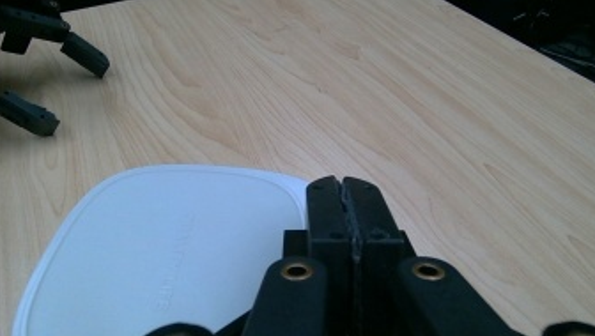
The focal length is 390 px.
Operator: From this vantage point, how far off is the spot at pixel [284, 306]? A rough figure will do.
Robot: 6 centimeters.
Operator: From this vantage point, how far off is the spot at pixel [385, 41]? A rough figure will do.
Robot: 43 centimeters.
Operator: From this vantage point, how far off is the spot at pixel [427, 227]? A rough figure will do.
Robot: 26 centimeters.
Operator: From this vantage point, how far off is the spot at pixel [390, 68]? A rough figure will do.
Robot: 39 centimeters.
